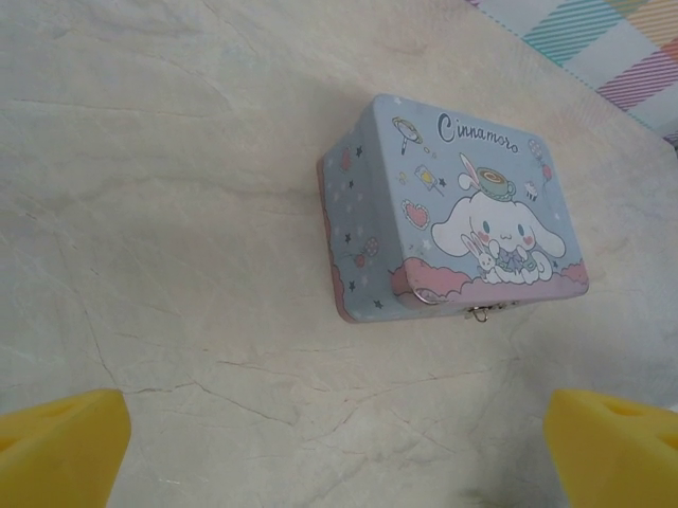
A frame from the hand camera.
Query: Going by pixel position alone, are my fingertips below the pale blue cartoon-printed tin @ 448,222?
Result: Yes.
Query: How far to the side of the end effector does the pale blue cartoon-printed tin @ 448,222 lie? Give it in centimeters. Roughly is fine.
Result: Right by 7 centimeters.
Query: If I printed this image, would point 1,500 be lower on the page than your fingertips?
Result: Yes.
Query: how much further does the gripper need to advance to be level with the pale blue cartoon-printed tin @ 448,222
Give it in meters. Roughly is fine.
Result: ~0.16 meters.
